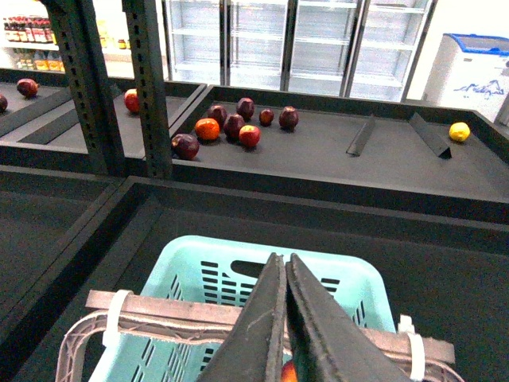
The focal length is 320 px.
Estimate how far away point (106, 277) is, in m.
0.59
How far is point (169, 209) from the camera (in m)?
0.78
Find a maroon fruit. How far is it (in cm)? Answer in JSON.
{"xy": [244, 105], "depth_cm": 125.6}
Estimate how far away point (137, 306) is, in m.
0.22
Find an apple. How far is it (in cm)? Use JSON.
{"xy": [250, 134], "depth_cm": 107.6}
